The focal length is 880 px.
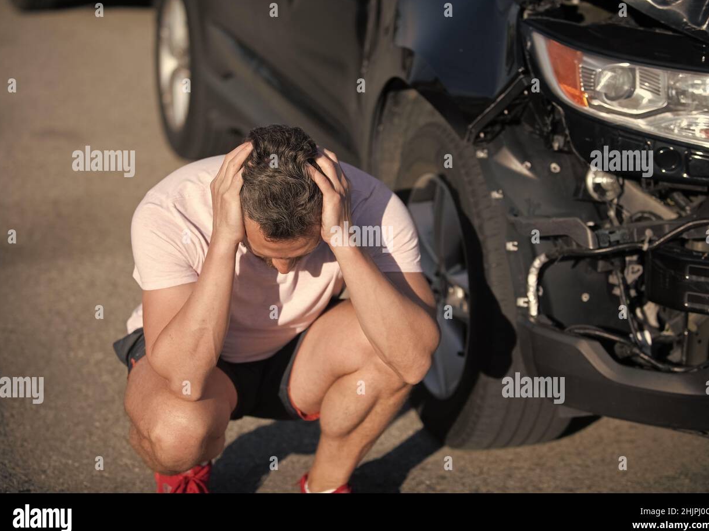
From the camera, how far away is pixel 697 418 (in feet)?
7.72

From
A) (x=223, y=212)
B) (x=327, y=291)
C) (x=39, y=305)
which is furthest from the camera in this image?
(x=39, y=305)

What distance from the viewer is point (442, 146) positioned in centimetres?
295

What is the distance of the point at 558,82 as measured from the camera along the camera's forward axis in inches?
92.6

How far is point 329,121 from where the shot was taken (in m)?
3.64

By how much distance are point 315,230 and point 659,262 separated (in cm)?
93

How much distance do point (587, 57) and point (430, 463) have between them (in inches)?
58.6

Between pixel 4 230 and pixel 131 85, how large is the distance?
2.53m

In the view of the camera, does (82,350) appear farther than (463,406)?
Yes

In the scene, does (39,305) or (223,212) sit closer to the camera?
(223,212)

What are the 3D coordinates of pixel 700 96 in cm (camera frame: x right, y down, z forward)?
(88, -43, 223)

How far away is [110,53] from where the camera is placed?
769cm

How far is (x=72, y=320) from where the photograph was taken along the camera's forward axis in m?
3.86

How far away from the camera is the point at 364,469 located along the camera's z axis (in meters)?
3.02

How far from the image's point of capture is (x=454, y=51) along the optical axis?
9.03 feet

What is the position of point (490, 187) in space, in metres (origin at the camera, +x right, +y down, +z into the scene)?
(0.42, -0.24, 2.69)

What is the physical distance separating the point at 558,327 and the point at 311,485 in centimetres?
91

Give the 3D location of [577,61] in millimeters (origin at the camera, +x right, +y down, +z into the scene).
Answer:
(588, -539, 2325)

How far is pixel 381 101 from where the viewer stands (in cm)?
325

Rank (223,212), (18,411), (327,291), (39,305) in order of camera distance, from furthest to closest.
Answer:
1. (39,305)
2. (18,411)
3. (327,291)
4. (223,212)

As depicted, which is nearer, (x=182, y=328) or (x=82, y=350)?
(x=182, y=328)

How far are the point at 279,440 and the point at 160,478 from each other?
586mm

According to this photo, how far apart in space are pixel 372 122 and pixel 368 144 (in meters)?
0.09
